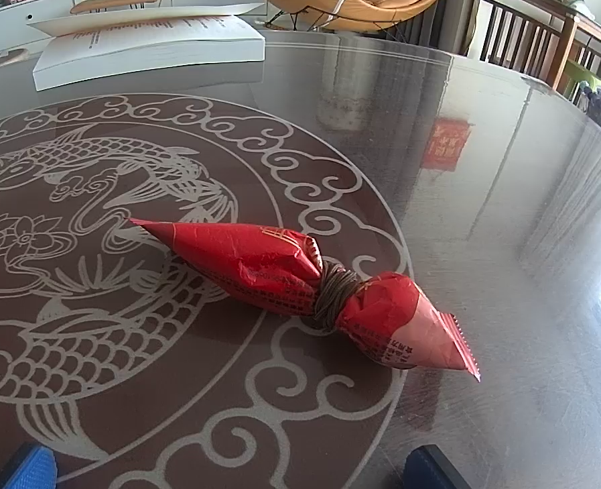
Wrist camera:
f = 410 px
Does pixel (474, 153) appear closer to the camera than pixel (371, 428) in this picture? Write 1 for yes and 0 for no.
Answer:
0
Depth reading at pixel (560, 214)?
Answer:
24.8 centimetres
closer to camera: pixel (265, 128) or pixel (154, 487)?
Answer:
Pixel (154, 487)
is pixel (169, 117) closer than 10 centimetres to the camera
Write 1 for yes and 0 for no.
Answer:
0
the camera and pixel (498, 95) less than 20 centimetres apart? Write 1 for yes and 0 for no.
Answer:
0
